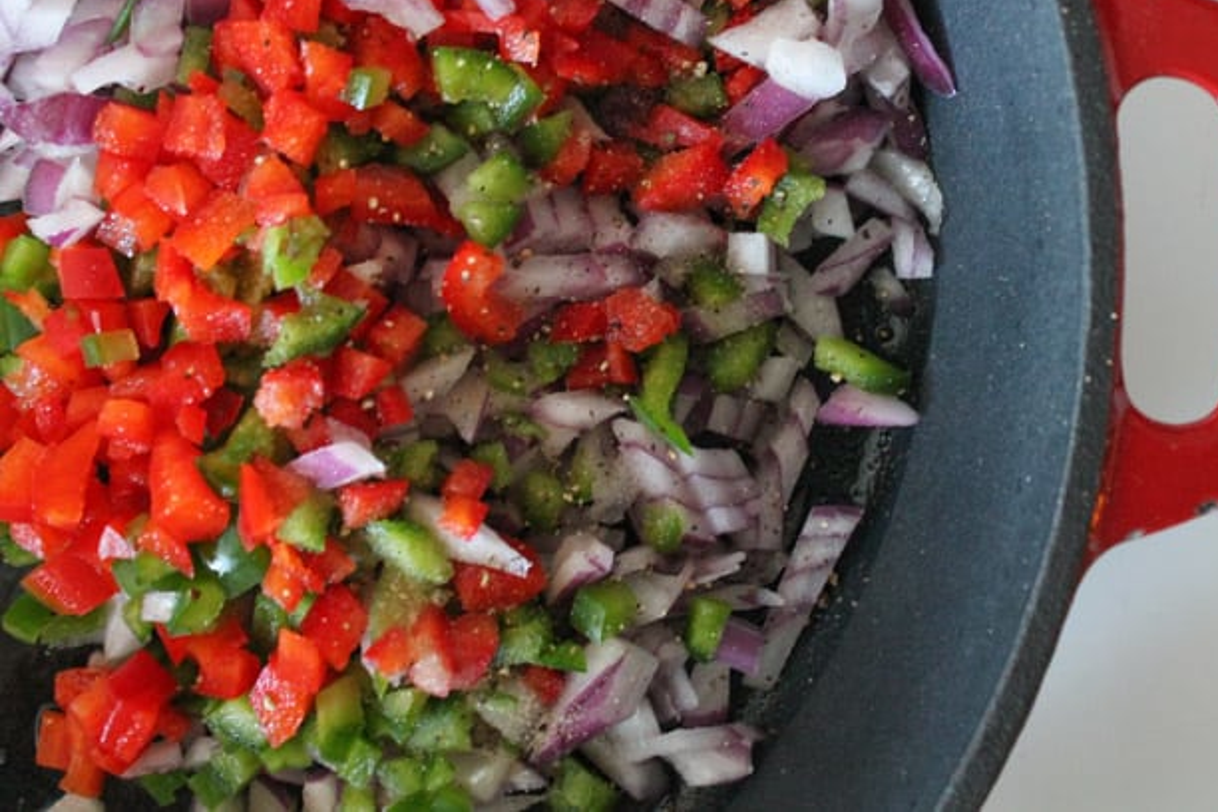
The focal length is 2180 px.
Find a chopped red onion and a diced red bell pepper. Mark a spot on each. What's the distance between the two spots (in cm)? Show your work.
Chopped red onion: pixel (803, 584), depth: about 30.7 cm
Diced red bell pepper: pixel (287, 687), depth: about 27.8 cm
Difference across the image: about 6.8 cm
Depth difference = 30.7 - 27.8 = 2.9 cm
Distance = sqrt(difference across the image^2 + depth difference^2) = sqrt(6.8^2 + 2.9^2) = 7.4 cm
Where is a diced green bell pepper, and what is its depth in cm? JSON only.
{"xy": [663, 391], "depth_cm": 29.0}
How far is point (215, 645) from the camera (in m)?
0.284
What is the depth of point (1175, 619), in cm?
33.3
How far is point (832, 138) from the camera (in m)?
0.298
